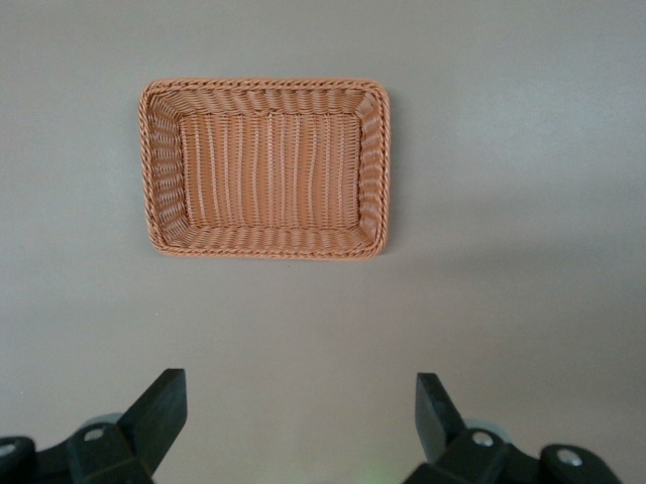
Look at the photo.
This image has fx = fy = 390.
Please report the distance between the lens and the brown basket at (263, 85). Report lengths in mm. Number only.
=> 526
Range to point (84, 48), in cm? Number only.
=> 58.1
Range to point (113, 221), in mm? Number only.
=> 623
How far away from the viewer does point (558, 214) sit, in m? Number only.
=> 0.594
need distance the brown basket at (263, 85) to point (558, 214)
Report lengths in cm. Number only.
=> 47.5
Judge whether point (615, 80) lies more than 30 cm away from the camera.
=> yep
